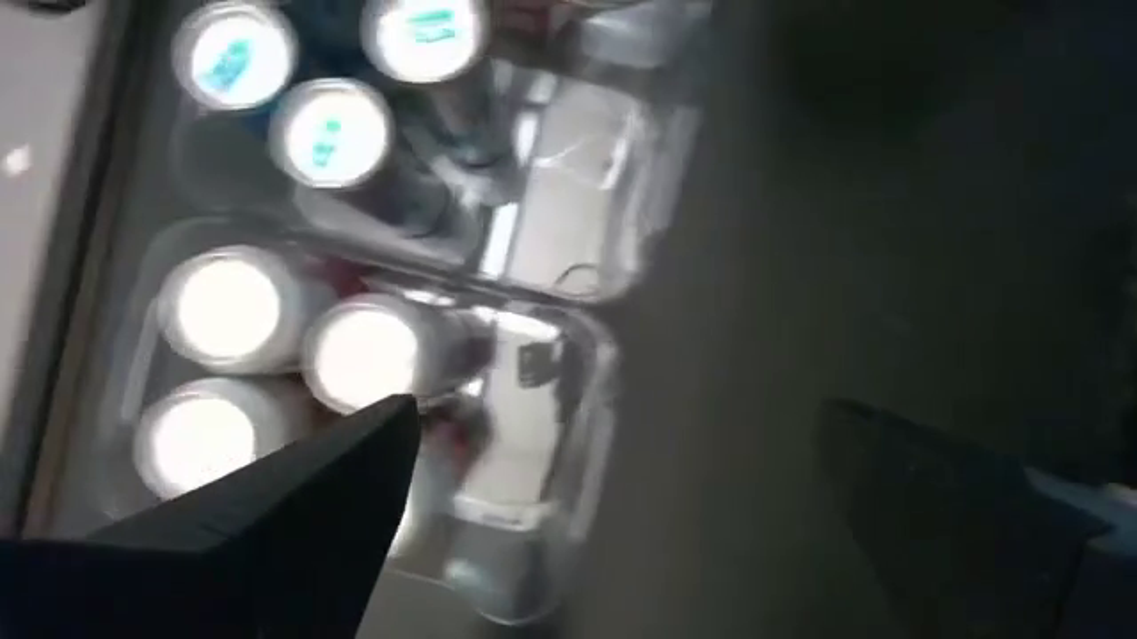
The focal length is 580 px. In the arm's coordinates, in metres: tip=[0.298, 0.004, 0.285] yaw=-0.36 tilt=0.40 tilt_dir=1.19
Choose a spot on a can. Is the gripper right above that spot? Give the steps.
Can: pixel (222, 423)
Where the gripper would land: (586, 375)
Error right in the picture ≈ -0.178 m
Error up in the picture ≈ -0.018 m
Picture right, in the arm's axes = (cos(yaw), sin(yaw)) = (cos(-0.36), sin(-0.36)) = (0.936, -0.352)
Picture up, in the arm's axes = (-sin(yaw), cos(yaw)) = (0.352, 0.936)
Move = error right · picture right + error up · picture up = -0.178 · (0.936, -0.352) + (-0.018) · (0.352, 0.936) = (-0.173, 0.046) m
Target = tip + move = (0.298, 0.004) + (-0.173, 0.046) = (0.125, 0.050) m
Length of the move = √((-0.173)² + 0.046²) = 0.179 m
Lined up (within 0.02 m)? 0.179 ≥ 0.02, so no
